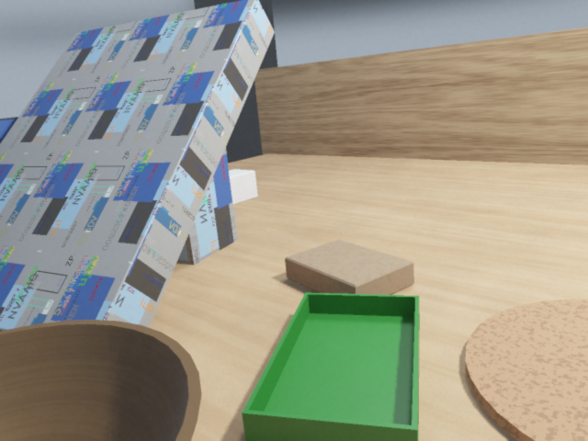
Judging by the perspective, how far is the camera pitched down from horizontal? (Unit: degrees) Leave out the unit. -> 16
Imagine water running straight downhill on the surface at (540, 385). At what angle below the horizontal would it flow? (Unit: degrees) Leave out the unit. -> 0
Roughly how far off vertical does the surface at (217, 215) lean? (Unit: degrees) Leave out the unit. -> 0
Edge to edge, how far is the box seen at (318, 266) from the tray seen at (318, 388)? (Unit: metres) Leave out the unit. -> 0.005
